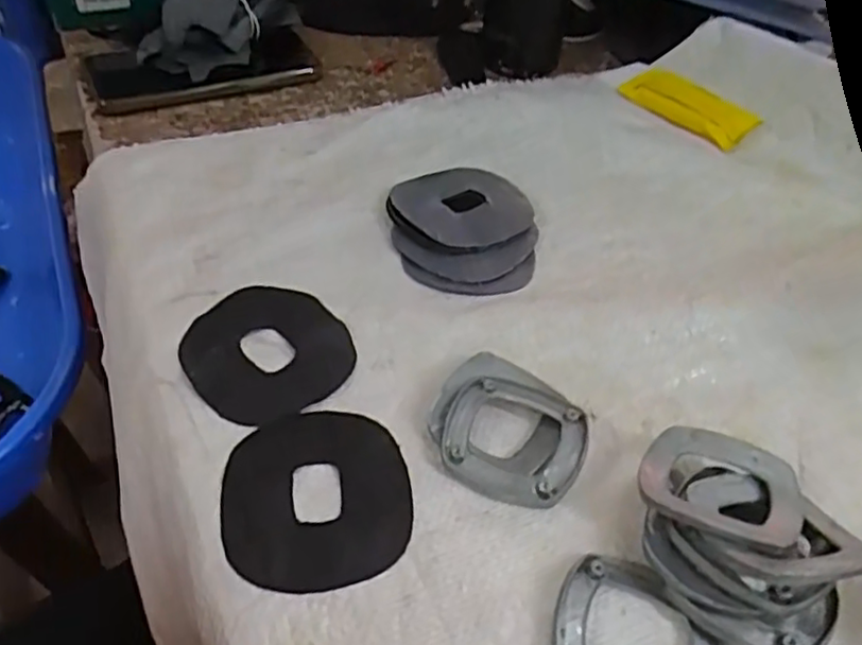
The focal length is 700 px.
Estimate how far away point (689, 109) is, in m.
0.537
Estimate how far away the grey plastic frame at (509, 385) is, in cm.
32.0
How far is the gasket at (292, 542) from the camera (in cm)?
29.7
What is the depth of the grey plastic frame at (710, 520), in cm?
28.7
